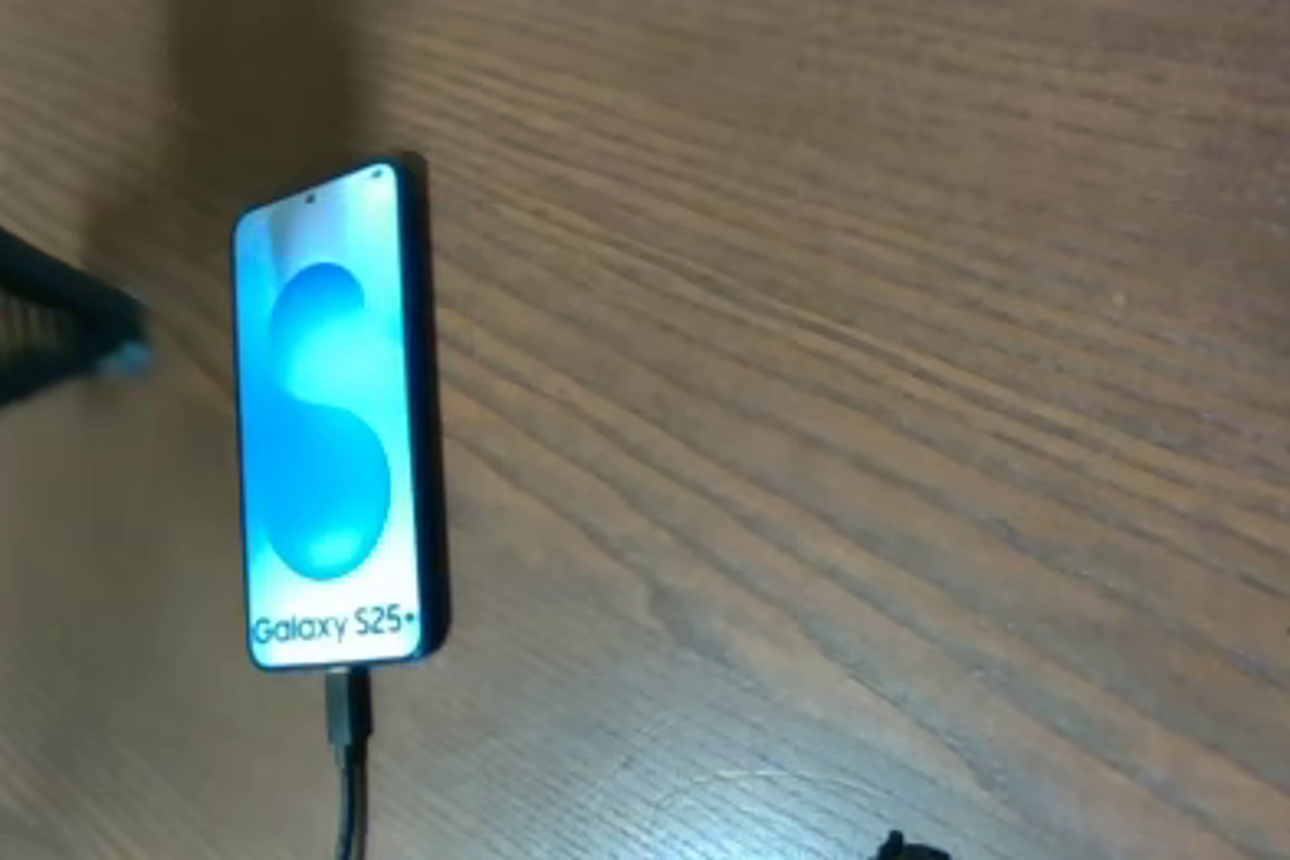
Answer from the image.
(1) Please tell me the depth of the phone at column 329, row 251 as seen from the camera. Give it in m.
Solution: 0.340 m
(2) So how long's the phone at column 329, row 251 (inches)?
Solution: 6.1 in
